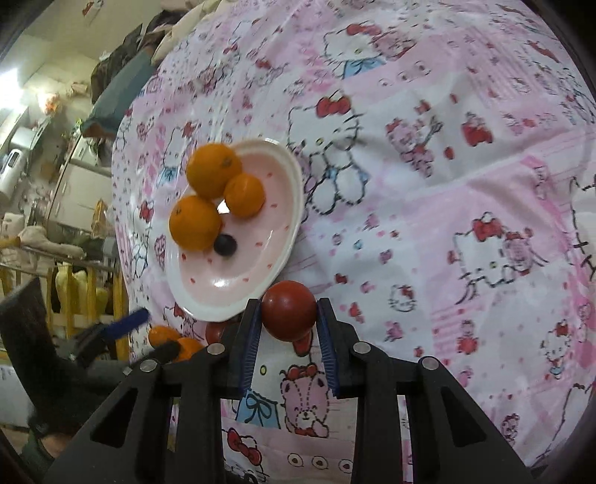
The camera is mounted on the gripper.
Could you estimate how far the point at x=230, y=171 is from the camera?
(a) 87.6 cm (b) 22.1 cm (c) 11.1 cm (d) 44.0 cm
b

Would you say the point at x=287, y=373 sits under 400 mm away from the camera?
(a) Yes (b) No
a

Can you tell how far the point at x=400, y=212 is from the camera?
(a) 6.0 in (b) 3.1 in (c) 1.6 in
a

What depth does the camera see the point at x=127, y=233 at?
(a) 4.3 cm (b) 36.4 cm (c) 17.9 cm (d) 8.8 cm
b

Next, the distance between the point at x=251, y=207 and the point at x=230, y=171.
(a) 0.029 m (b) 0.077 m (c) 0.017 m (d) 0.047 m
d

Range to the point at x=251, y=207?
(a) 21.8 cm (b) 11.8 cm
a

